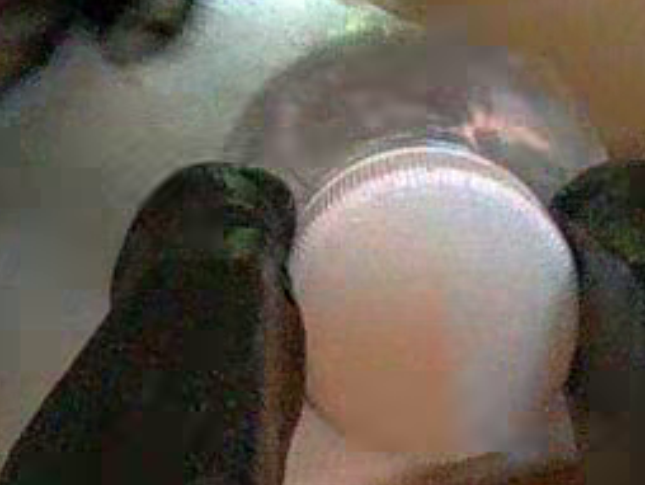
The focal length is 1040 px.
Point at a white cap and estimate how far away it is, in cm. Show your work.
Pixel: (432, 270)
Endpoints: (432, 146), (432, 453)
Size in the image = 453 - 146 = 307 px
Physical size ≈ 2.8 cm
Distance = focal length × physical size / size in the image = 1040 × 2.8 / 307 = 9.5 cm
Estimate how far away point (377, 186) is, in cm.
8.7
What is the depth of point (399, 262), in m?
0.088
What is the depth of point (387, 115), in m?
0.109
